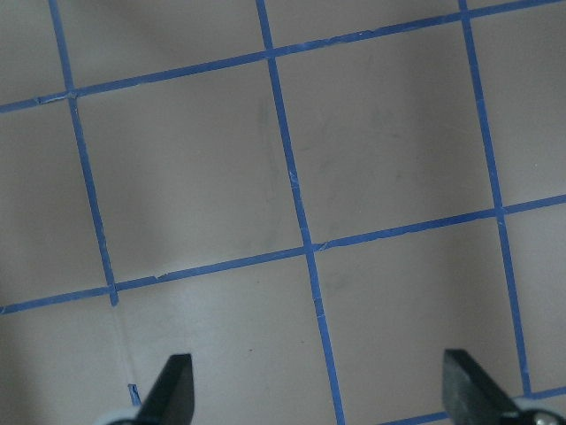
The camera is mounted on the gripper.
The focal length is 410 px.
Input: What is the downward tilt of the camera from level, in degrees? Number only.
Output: 87
